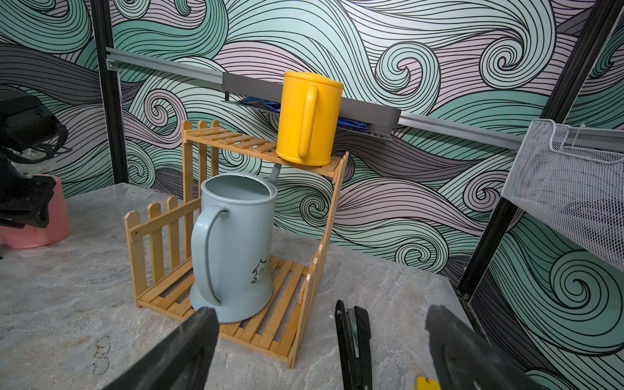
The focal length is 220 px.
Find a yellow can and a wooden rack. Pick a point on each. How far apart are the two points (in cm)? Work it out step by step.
Yellow can: pixel (310, 94), depth ≈ 29.1 cm
Wooden rack: pixel (165, 298), depth ≈ 38.3 cm
Difference across the image ≈ 39.2 cm
Depth difference = 38.3 - 29.1 = 9.2 cm
Straight-line distance = √(difference across the image² + depth difference²) = √(39.2² + 9.2²) = 40.3 cm
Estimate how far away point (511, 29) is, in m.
0.472
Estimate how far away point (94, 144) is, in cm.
70.8
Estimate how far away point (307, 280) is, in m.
0.283
